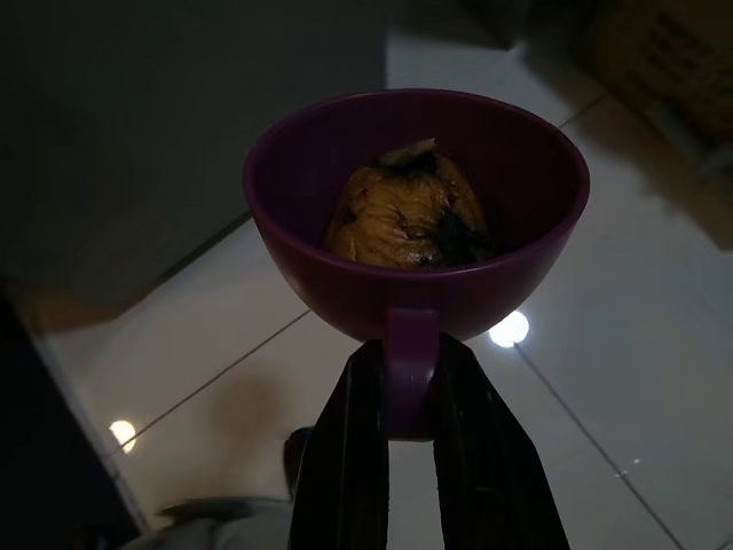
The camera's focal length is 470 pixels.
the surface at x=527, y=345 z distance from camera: 24.4in.
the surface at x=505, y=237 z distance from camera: 6.2in.
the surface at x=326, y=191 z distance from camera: 6.2in.
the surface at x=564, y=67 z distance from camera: 29.6in.
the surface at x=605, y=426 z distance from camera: 23.2in.
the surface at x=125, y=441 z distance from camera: 24.9in.
